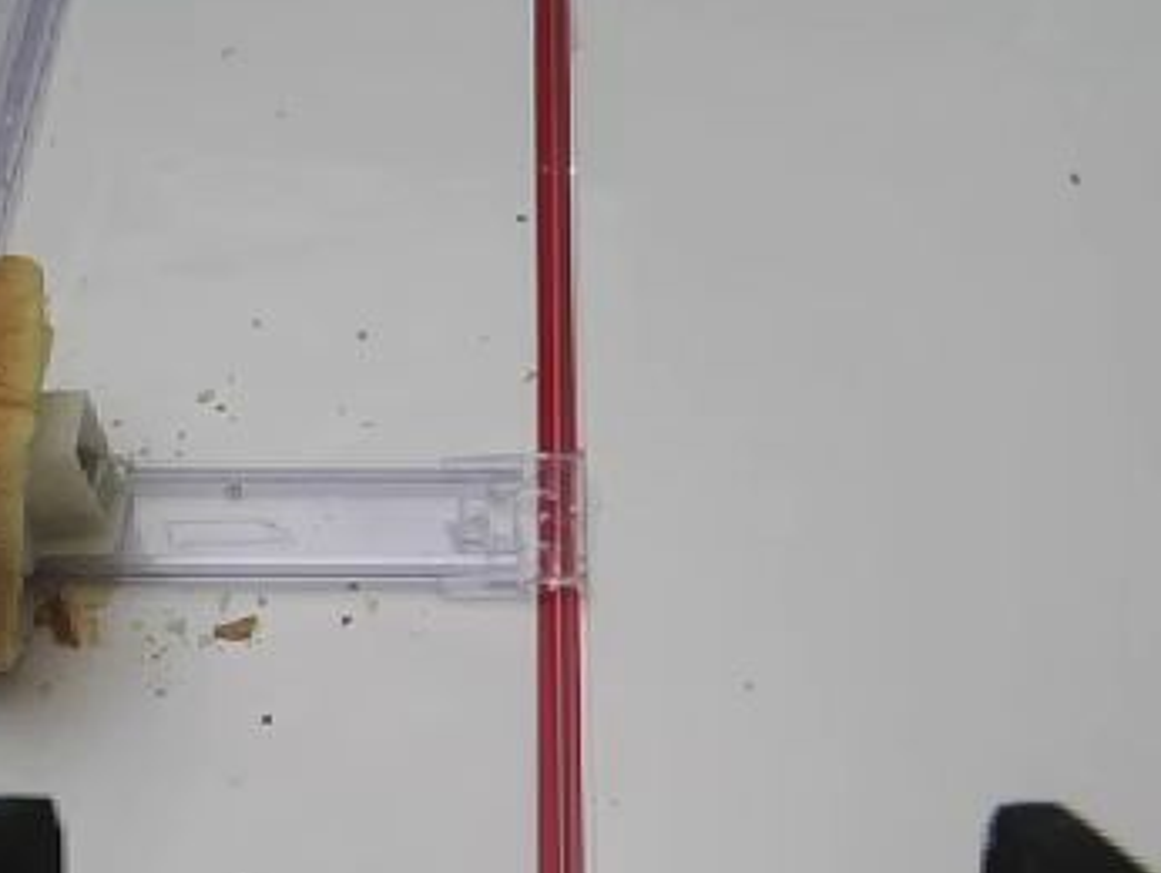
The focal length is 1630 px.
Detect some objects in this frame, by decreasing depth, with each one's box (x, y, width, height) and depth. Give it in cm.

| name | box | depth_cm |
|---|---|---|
| clear plastic holder | [37, 453, 547, 141] | 41.2 |
| brown crumb | [34, 588, 67, 60] | 39.5 |

